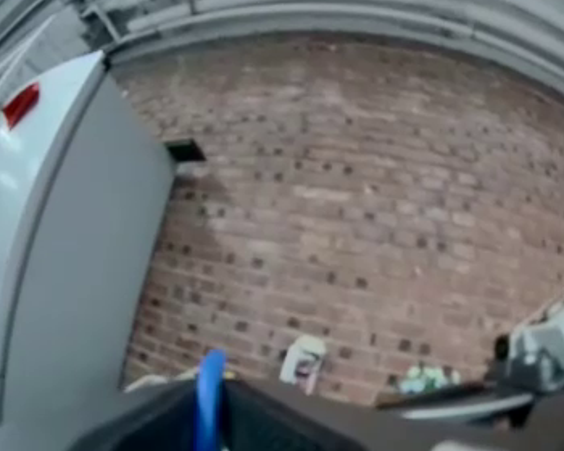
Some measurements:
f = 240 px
> Say the depth of the spot at (253, 182).
A) 96 cm B) 44 cm
A) 96 cm
> Determine whether the spot at (218, 253) is positioned farther from the camera than the spot at (147, 74).
A) No B) Yes
A) No
> What's the depth to the spot at (286, 224)?
A) 89 cm B) 51 cm
A) 89 cm
> Straight-line distance, the spot at (110, 99) to the spot at (218, 253)?
A) 131 cm B) 29 cm C) 62 cm
C) 62 cm
> Can you tell how far the spot at (260, 393) is from the camera?
A) 2 cm B) 1 cm C) 4 cm D) 8 cm
D) 8 cm
> Checking: how far is the spot at (110, 99) from my camera right now?
A) 110 cm B) 53 cm C) 478 cm D) 229 cm
B) 53 cm
> What's the 3D distance the spot at (286, 224) to the spot at (147, 74)?
A) 291 cm B) 64 cm C) 137 cm
C) 137 cm
> how far the spot at (260, 393) from the spot at (253, 182)
A) 91 cm B) 48 cm
A) 91 cm
